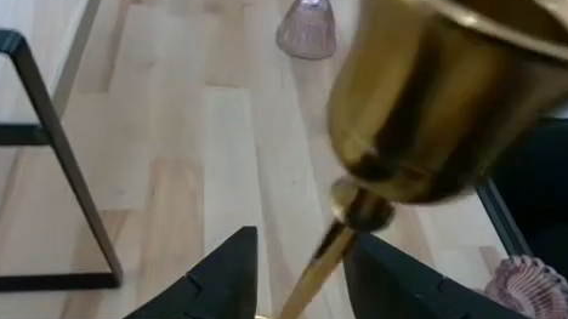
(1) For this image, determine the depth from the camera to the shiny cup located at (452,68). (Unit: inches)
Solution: 2.0 inches from the camera.
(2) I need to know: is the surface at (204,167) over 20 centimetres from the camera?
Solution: yes
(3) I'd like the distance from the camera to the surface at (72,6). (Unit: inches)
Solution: The camera is 7.2 inches from the surface at (72,6).
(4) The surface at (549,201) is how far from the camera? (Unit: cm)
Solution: Roughly 68.9 centimetres from the viewpoint.
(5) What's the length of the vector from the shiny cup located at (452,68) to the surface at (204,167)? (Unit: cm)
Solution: Around 28.0 centimetres, point to point.
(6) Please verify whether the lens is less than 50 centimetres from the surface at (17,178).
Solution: yes
